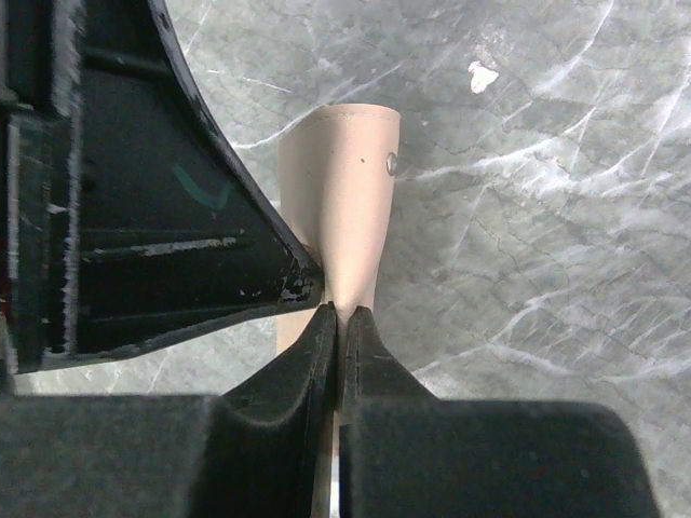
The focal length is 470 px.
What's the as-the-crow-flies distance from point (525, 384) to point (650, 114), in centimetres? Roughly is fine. 10 cm
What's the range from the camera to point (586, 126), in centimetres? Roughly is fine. 16 cm
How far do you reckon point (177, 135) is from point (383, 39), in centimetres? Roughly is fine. 12 cm
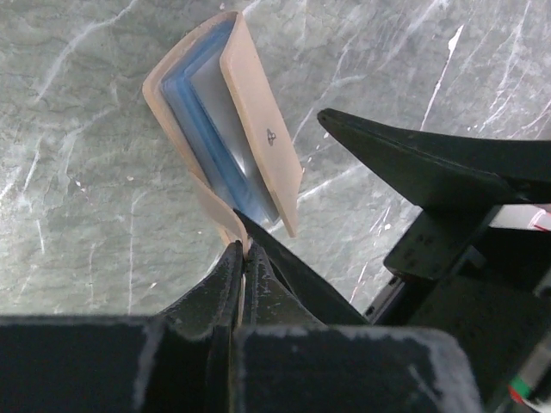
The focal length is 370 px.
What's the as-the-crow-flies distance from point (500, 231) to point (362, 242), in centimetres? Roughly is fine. 18 cm
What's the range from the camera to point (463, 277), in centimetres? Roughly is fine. 15 cm
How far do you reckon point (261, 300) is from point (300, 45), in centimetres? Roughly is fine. 19 cm
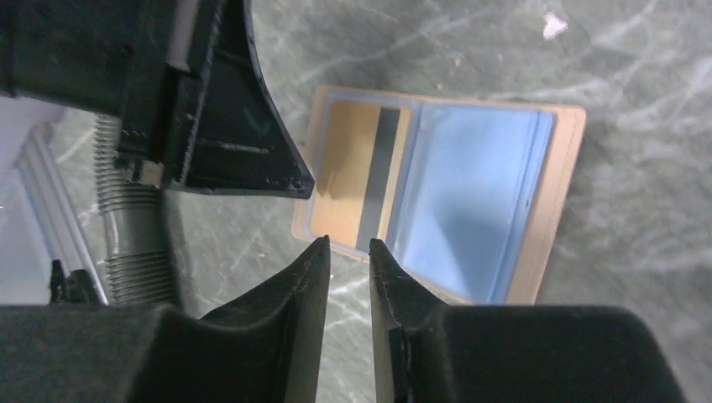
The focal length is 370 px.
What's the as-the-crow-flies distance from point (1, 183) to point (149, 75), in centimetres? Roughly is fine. 54 cm
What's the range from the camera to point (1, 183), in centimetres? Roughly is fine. 49 cm
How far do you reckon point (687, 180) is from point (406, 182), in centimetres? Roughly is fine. 13 cm
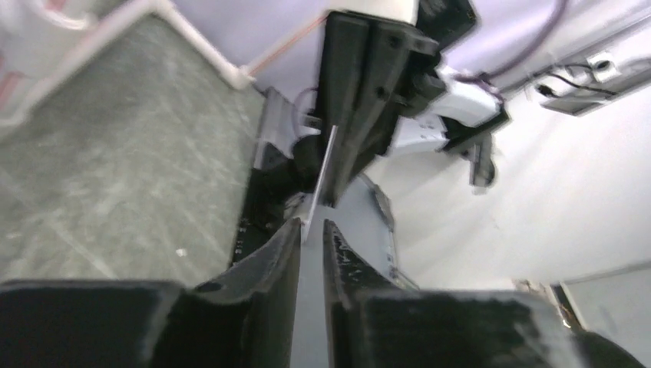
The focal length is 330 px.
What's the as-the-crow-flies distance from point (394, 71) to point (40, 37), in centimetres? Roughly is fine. 22 cm
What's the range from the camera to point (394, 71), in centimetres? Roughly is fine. 22 cm
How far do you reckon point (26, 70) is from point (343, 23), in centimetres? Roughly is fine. 22 cm
